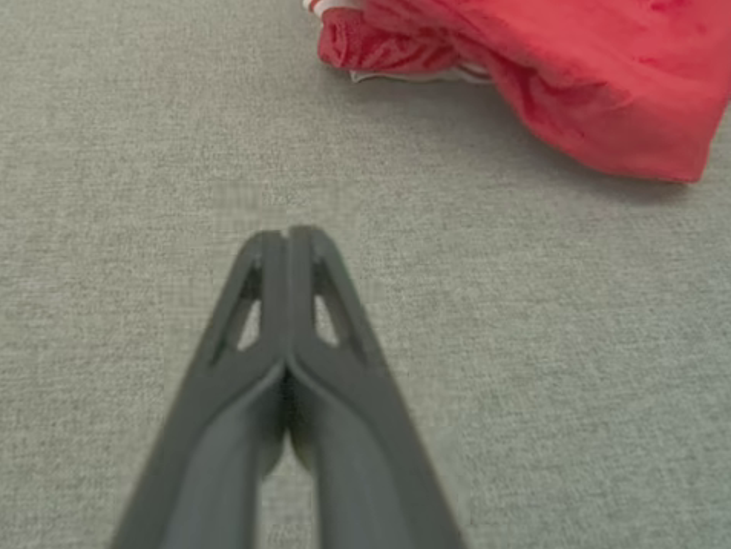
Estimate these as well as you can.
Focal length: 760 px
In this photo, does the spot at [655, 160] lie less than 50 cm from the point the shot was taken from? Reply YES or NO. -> YES
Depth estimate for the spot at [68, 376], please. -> 20 cm from the camera.
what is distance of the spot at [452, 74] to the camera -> Looks like 30 cm.
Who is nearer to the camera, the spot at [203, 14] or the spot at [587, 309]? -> Going with the spot at [587, 309].
